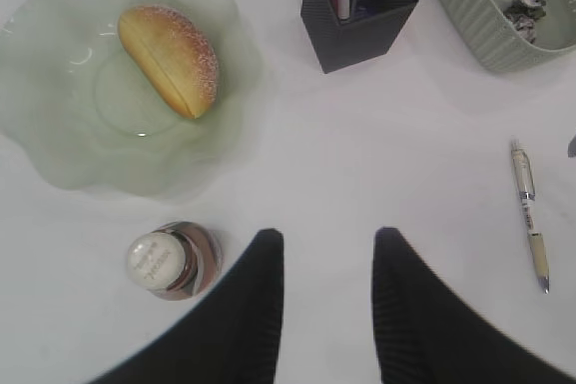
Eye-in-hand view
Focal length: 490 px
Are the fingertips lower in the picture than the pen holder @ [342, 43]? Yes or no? Yes.
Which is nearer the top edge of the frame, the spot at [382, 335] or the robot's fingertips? The robot's fingertips are closer to the top edge than the spot at [382, 335].
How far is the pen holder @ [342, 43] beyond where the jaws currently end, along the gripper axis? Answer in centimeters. Something like 32.4 centimetres.
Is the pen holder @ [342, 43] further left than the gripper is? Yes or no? no
